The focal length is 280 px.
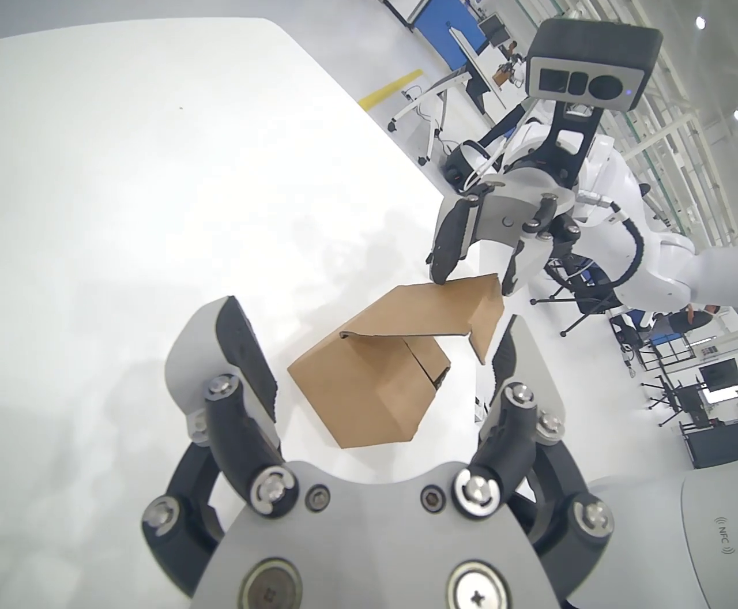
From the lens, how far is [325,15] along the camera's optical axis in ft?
8.164

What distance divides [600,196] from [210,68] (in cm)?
44.4

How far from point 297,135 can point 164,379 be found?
33.9 centimetres

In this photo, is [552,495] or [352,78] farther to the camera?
[352,78]

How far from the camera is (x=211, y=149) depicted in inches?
10.38

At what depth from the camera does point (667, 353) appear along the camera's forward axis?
4.211 meters

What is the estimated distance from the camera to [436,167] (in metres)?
2.470

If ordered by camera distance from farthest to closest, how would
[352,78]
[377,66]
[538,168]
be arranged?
1. [377,66]
2. [352,78]
3. [538,168]

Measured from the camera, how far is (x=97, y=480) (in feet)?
0.420

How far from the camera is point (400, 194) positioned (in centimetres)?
47.8

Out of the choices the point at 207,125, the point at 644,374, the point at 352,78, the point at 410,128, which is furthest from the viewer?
the point at 644,374

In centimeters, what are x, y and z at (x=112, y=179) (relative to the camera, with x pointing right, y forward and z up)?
(-19.8, 19.3, 9.3)

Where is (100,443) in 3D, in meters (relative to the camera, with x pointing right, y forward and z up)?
(-0.147, 0.135, -0.074)

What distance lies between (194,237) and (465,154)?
8.602ft

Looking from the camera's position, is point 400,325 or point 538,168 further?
point 538,168

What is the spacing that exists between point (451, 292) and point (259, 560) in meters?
0.160

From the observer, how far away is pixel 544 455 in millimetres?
76

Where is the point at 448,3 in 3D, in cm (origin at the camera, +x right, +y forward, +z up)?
(108.0, 386.3, 459.3)

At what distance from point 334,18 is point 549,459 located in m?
3.874

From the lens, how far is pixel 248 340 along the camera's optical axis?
0.324 ft

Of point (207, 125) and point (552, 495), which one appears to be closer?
point (552, 495)

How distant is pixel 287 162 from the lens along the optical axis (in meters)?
0.329

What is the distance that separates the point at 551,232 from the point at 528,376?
133 millimetres
